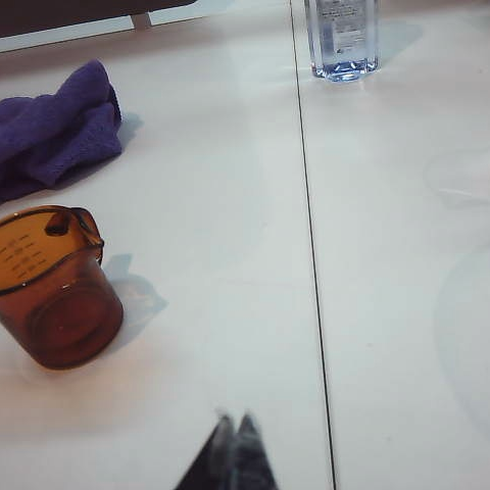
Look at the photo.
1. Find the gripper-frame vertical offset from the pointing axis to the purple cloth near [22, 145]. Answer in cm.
down 3.5 cm
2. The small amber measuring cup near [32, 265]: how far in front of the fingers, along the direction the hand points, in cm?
13.3 cm
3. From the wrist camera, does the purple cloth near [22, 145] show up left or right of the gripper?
left
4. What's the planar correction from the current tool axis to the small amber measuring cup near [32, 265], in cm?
left 12.1 cm, then down 5.3 cm
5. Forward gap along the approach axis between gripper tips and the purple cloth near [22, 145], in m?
0.260 m
